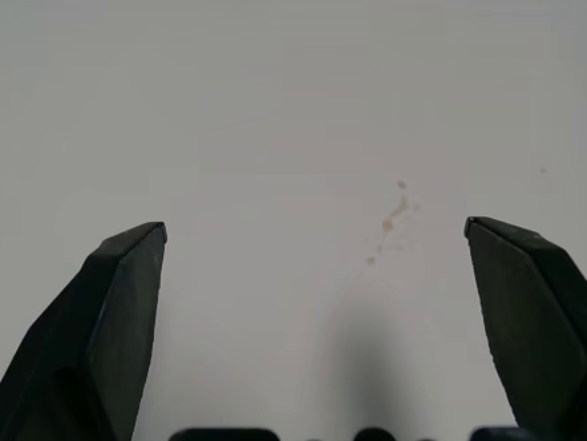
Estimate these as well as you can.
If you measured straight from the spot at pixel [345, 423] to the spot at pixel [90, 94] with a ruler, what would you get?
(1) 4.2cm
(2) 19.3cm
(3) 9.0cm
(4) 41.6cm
2
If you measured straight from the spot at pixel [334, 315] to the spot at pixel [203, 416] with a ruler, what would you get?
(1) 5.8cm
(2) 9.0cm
1
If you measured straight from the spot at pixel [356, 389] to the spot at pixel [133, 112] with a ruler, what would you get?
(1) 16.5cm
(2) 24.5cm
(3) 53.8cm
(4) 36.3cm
1
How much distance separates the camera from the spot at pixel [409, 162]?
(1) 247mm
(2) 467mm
1
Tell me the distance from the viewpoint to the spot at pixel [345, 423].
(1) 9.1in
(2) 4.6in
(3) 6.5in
3
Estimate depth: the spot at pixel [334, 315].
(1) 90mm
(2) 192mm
2
